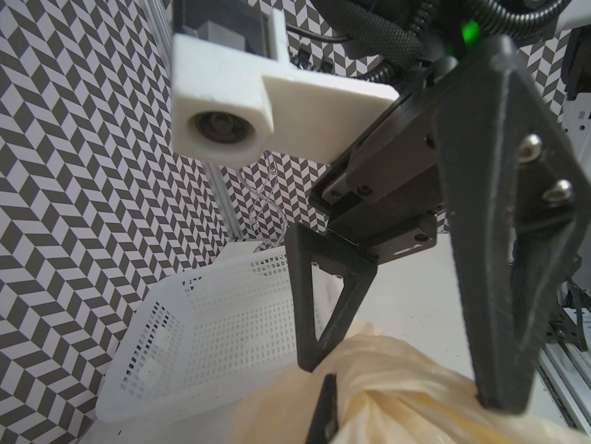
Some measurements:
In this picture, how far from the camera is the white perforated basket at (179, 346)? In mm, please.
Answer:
497 millimetres
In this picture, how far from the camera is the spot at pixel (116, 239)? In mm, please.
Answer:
501 millimetres
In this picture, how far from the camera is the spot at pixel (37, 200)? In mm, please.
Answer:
399 millimetres
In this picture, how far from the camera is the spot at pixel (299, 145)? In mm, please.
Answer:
120 millimetres
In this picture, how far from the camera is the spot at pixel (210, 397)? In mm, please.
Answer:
367 millimetres
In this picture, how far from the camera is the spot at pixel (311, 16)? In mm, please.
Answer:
560 millimetres
